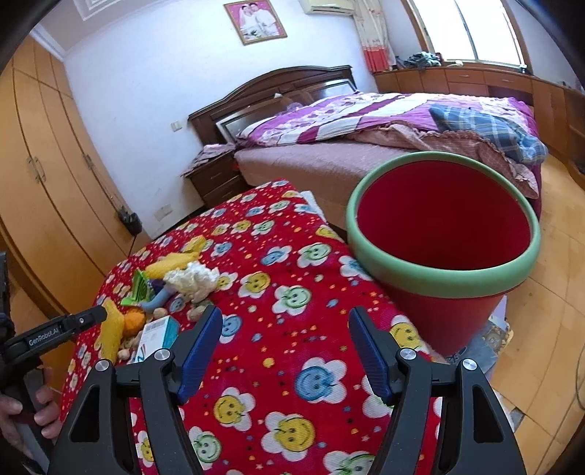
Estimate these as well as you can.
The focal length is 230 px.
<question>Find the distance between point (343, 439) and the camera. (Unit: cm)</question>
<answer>9.9 centimetres</answer>
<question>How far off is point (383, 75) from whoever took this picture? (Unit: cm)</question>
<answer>226.3 centimetres</answer>
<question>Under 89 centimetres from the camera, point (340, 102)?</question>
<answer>Nope</answer>
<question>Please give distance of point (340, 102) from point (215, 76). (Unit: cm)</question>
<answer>124.1 centimetres</answer>
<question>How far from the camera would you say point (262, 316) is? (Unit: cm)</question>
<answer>20.7 centimetres</answer>
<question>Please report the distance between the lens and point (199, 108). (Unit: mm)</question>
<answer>1699 millimetres</answer>
